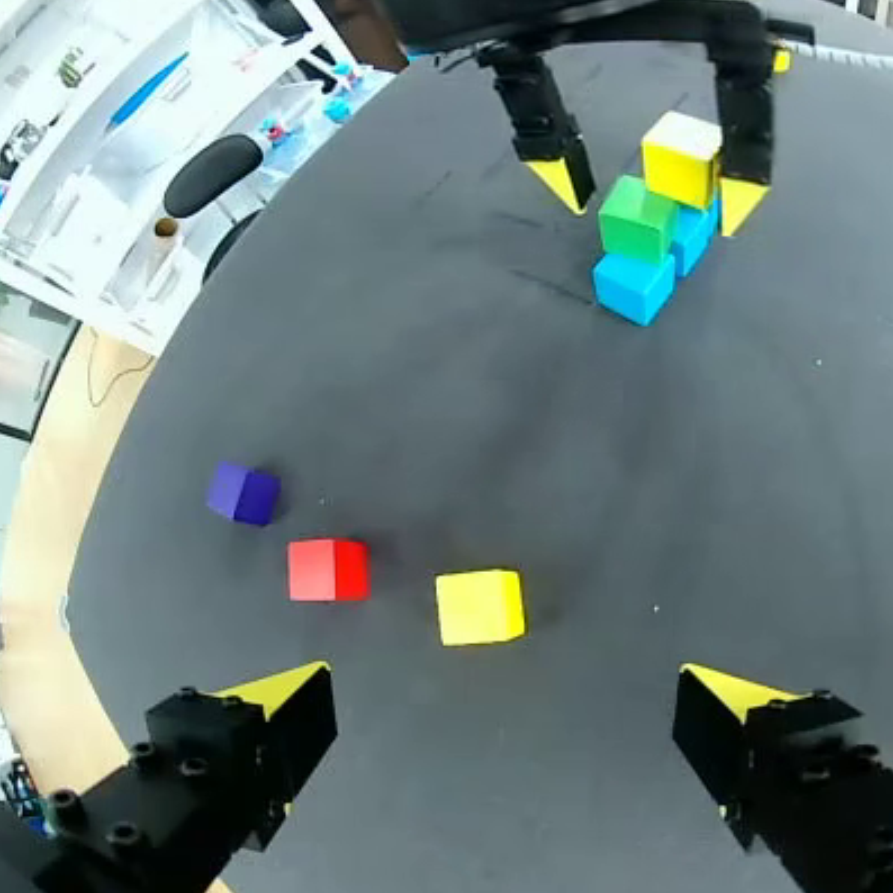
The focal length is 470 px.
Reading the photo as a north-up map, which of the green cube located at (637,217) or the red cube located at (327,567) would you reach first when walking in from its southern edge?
the red cube
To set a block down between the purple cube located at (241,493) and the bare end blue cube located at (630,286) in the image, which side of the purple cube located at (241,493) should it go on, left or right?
right
